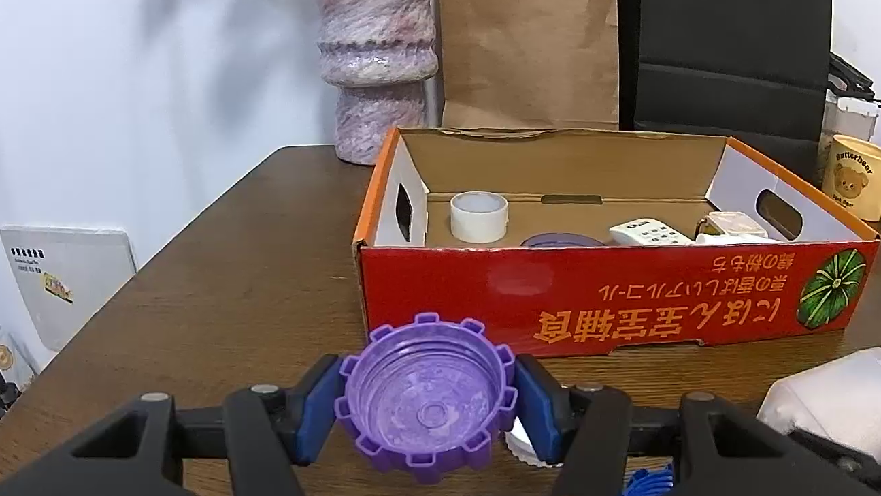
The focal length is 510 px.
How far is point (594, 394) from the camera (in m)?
0.102
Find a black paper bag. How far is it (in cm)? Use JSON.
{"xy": [730, 18], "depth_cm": 43.3}
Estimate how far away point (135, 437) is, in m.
0.081
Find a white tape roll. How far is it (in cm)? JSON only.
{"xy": [477, 216], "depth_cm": 37.2}
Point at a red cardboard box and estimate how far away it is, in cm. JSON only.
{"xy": [615, 302], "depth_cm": 24.1}
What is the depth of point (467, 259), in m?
0.230
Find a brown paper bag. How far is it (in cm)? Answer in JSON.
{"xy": [528, 32], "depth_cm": 51.4}
